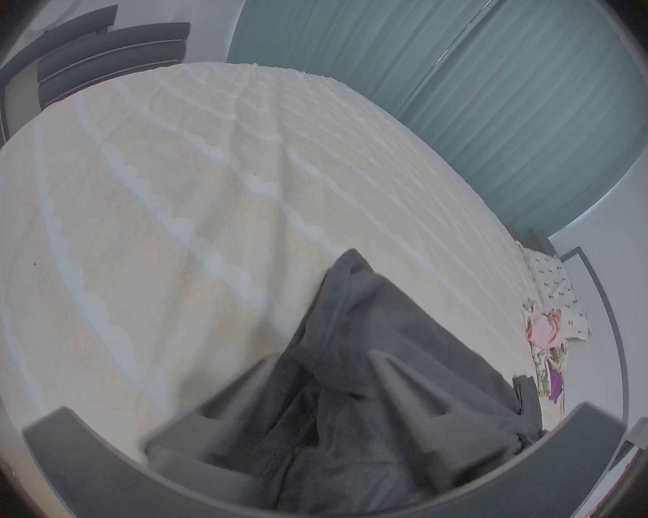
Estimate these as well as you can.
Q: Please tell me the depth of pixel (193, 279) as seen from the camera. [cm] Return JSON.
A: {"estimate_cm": 10.1}
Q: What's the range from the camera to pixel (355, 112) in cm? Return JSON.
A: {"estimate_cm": 48.8}
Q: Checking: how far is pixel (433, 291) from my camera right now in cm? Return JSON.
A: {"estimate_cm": 20.1}
